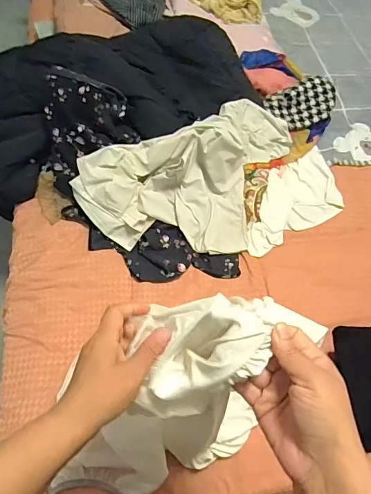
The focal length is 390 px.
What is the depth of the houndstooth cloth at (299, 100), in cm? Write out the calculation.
Endpoints: (272, 115), (333, 84)
Actual span ≈ 17.6 cm
Apparent span = √((333 - 272)² + (115 - 84)²) = 68 px
Depth = focal length · actual span / apparent span = 390 · 17.6 / 68 = 100.9 cm
